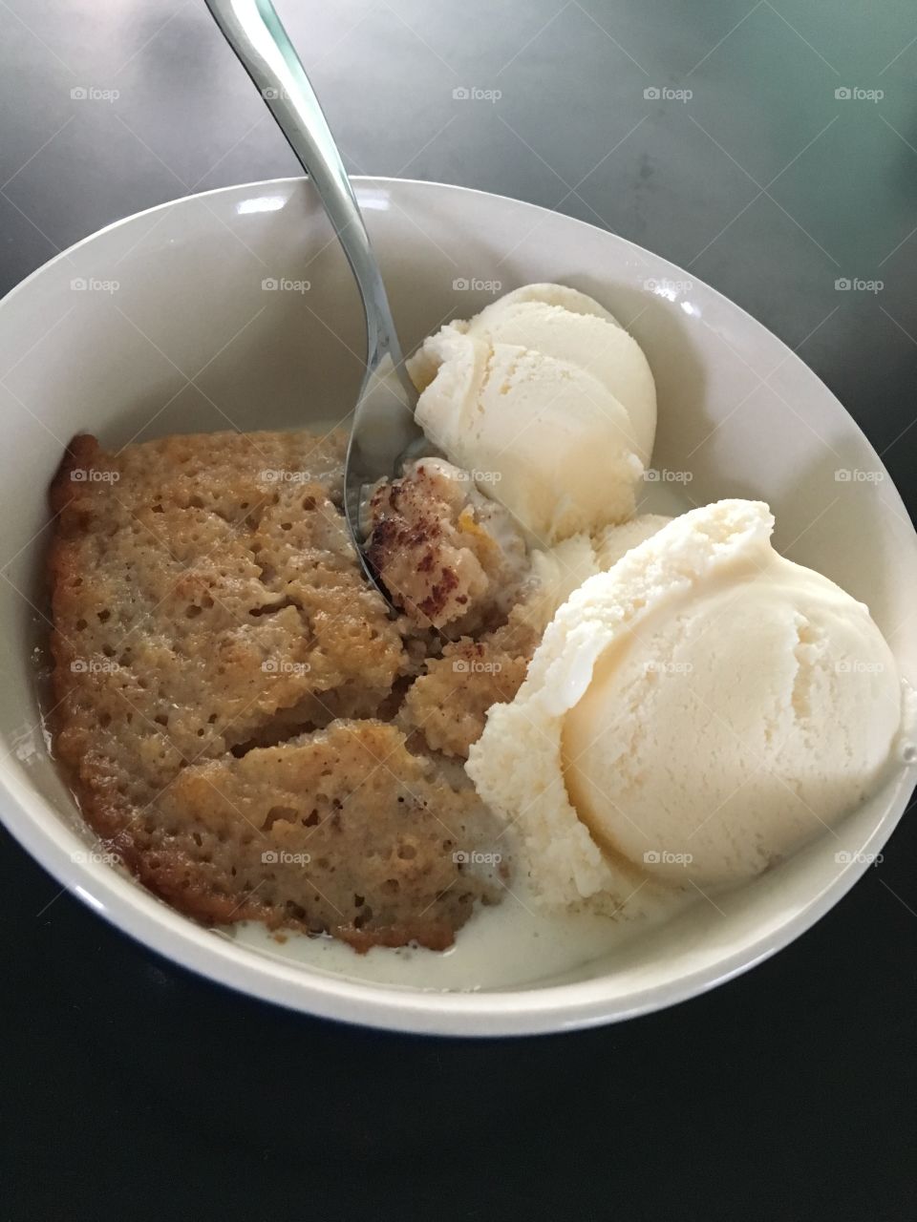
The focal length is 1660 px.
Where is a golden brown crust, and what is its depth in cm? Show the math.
Location: (244, 693)
Opposite edges: (86, 436), (372, 942)
Size in the image = √((372 - 86)² + (942 - 436)²) = 581 px
Actual size ≈ 8.6 cm
Distance = focal length · actual size / size in the image = 1660 · 8.6 / 581 = 24.6 cm
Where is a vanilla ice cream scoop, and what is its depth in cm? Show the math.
Location: (693, 714)
Opposite edges: (520, 828), (861, 603)
Size in the image = √((861 - 520)² + (828 - 603)²) = 409 px
Actual size ≈ 5.8 cm
Distance = focal length · actual size / size in the image = 1660 · 5.8 / 409 = 23.5 cm
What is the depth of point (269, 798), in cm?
23.7
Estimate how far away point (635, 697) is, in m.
0.23
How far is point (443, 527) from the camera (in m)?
0.25
